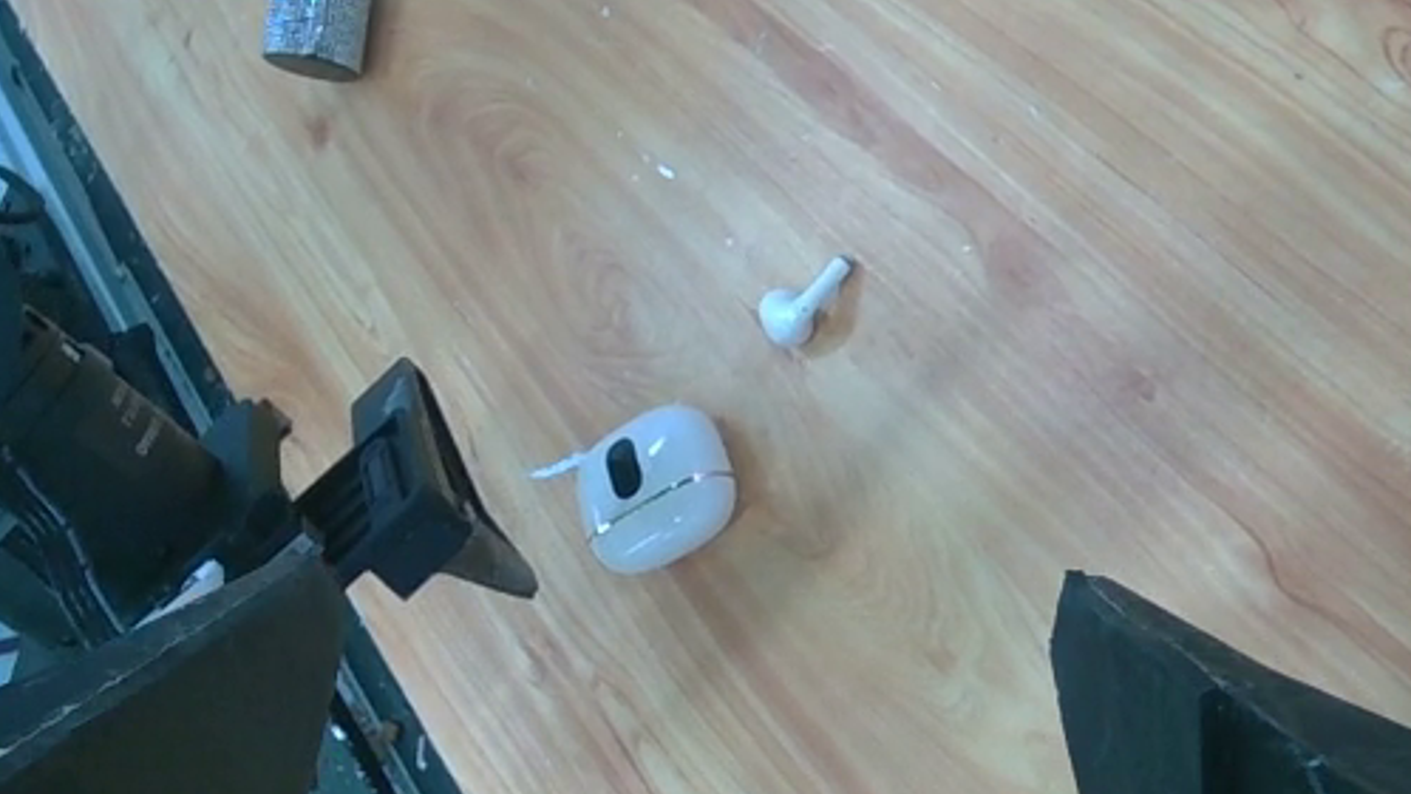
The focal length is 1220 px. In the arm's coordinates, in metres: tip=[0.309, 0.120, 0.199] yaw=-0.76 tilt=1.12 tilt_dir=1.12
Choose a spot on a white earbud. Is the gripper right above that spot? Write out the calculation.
White earbud: pixel (789, 307)
Where the gripper would land: (1127, 614)
Gap right in the image ≈ -0.090 m
Gap up in the image ≈ 0.090 m
Image right, in the arm's axes = (cos(yaw), sin(yaw)) = (cos(-0.76), sin(-0.76)) = (0.725, -0.689)
Image up, in the arm's axes = (-sin(yaw), cos(yaw)) = (0.689, 0.725)
Move = gap right × image right + gap up × image up = -0.090 × (0.725, -0.689) + 0.090 × (0.689, 0.725) = (-0.003, 0.127) m
Goal = tip + move = (0.309, 0.120) + (-0.003, 0.127) = (0.306, 0.247) m
Length of the move = √((-0.003)² + 0.127²) = 0.127 m
Lined up (within 0.02 m)? 0.127 ≥ 0.02, so no
